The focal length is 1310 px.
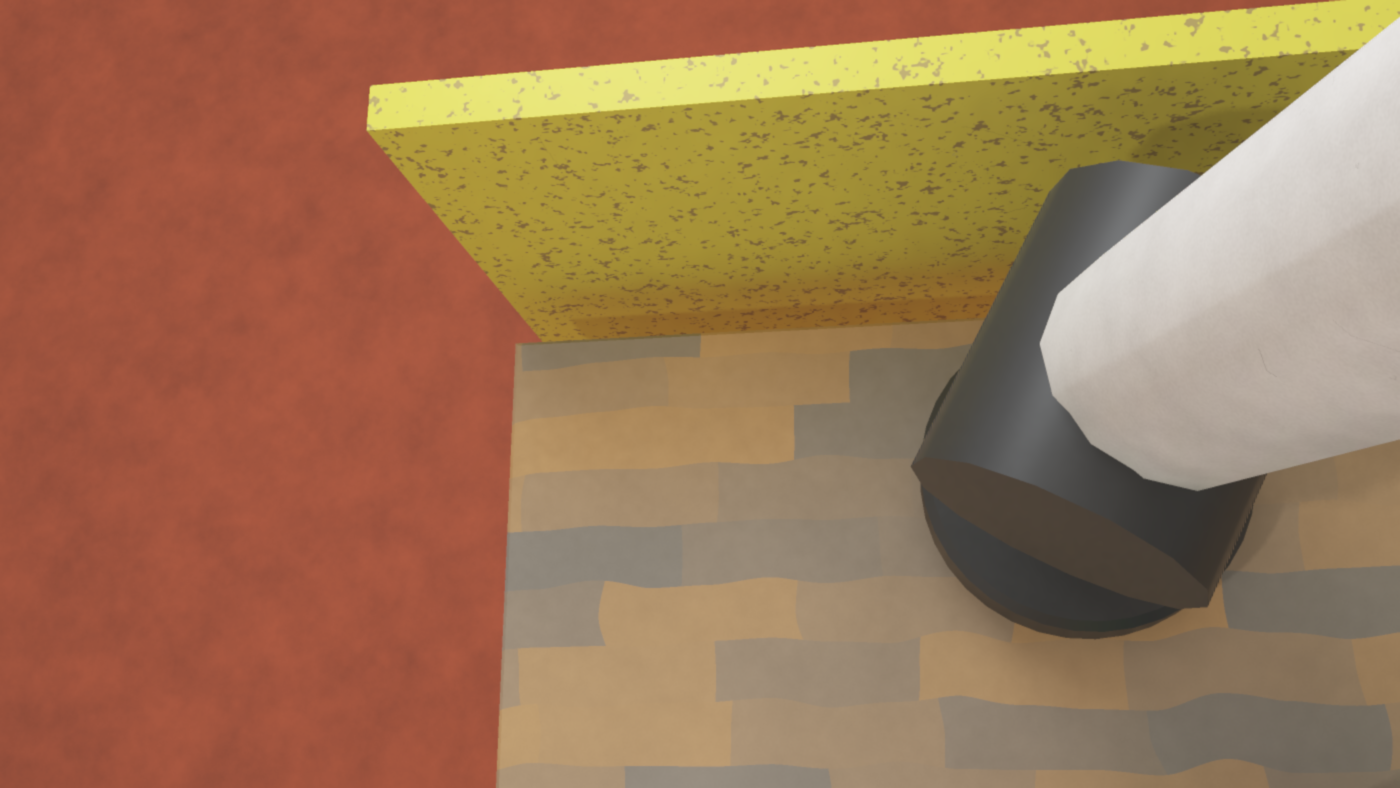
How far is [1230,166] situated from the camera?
0.304m

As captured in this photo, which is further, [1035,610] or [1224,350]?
[1035,610]

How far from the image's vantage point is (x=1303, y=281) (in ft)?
0.868

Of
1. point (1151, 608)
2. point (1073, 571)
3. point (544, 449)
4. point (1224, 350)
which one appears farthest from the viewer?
point (544, 449)

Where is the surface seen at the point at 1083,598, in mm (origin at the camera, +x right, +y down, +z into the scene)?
(162, 86, 553)

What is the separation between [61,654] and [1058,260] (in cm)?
135.0

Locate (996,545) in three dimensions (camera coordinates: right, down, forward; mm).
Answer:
(128, 65, 566)

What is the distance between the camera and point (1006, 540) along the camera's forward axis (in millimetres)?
497

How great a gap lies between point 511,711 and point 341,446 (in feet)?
3.006

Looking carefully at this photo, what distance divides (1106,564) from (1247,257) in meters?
0.191

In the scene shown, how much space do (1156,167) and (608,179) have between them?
230 mm

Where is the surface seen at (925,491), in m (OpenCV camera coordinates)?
(0.100, 0.043, 0.580)

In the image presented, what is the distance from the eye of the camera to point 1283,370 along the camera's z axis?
0.945 ft

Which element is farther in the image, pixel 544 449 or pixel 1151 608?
pixel 544 449

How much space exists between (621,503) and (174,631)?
3.243 ft

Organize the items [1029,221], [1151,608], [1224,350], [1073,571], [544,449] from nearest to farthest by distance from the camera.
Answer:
[1224,350] → [1073,571] → [1151,608] → [1029,221] → [544,449]

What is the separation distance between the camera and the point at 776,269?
65.5 centimetres

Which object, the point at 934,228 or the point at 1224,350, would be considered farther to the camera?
the point at 934,228

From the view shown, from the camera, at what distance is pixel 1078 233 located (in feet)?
1.432

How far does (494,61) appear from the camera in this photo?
62.45 inches

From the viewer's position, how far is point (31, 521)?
4.937ft

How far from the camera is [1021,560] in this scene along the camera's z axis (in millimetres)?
562

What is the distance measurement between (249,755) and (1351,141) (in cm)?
135.6
